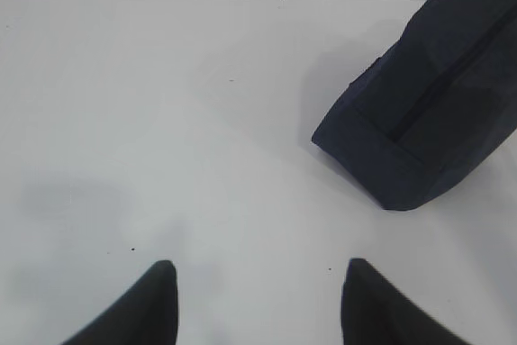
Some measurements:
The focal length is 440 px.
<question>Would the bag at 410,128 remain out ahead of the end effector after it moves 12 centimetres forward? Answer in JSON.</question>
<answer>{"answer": true}</answer>
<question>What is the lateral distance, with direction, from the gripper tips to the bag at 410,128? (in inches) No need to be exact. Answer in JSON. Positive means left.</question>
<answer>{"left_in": -5}</answer>
